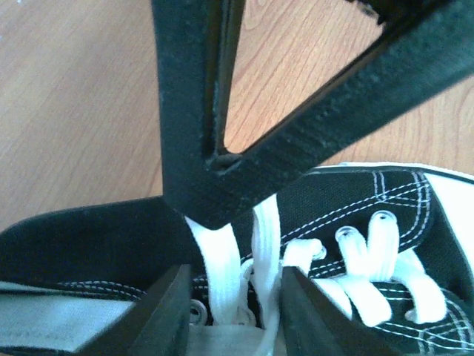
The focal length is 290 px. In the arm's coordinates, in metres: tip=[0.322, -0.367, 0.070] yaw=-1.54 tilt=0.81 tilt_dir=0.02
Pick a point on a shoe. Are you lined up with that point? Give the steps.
Shoe: pixel (379, 233)
Spot straight below the gripper: (236, 284)
Error right in the image ≈ 0.057 m
Error up in the image ≈ 0.018 m
Image right, in the arm's axes = (cos(yaw), sin(yaw)) = (cos(-1.54), sin(-1.54)) = (0.031, -1.000)
Image up, in the arm's axes = (-sin(yaw), cos(yaw)) = (1.000, 0.031)
Move = error right × image right + error up × image up = 0.057 × (0.031, -1.000) + 0.018 × (1.000, 0.031) = (0.020, -0.056) m
New position = tip + move = (0.322, -0.367) + (0.020, -0.056) = (0.342, -0.423) m
Distance to move = √(0.020² + (-0.056)²) = 0.059 m
Lined up (within 0.02 m)? 0.059 ≥ 0.02, so no
